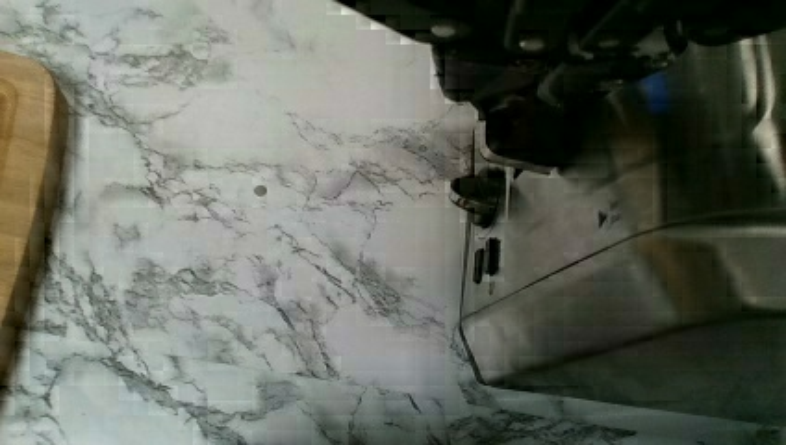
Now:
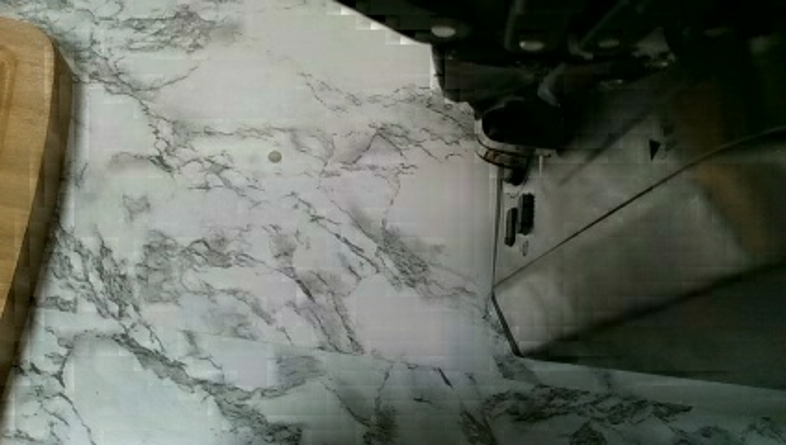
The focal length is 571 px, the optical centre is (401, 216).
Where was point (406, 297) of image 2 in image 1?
[380, 326]
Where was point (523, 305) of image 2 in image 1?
[488, 339]
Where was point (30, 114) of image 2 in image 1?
[30, 145]
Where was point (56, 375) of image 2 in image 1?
[44, 397]
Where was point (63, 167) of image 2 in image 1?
[58, 196]
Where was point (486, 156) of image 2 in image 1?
[458, 202]
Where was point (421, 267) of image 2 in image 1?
[395, 298]
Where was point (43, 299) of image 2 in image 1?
[33, 323]
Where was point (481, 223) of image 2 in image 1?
[450, 258]
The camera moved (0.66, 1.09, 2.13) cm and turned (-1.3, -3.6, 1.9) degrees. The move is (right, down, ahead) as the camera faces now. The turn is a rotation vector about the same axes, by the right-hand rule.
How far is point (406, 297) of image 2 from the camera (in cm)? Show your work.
Same point in image 1: (380, 326)
Lens distortion: small
Corrected for the turn = (380, 326) rotated by (1.3, 3.6, -1.9) degrees = (419, 313)
Disparity in y = 313 - 297 = 16 px
Pixels from centre = 313 - 216 = 97 px
Depth = (focal length · move down - pixels from centre · move ahead) / disparity = (571 · 1.09 - 97 · 2.13) / 16 = (622.39 - 206.61) / 16 = 415.78 / 16 = 26.0 cm
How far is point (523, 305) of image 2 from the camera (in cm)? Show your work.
Same point in image 1: (488, 339)
Lens distortion: small
Corrected for the turn = (488, 339) rotated by (1.3, 3.6, -1.9) degrees = (528, 323)
Disparity in y = 323 - 305 = 18 px
Pixels from centre = 323 - 216 = 107 px
Depth = (focal length · move down - pixels from centre · move ahead) / disparity = (571 · 1.09 - 107 · 2.13) / 18 = (622.39 - 227.91) / 18 = 394.48 / 18 = 21.9 cm
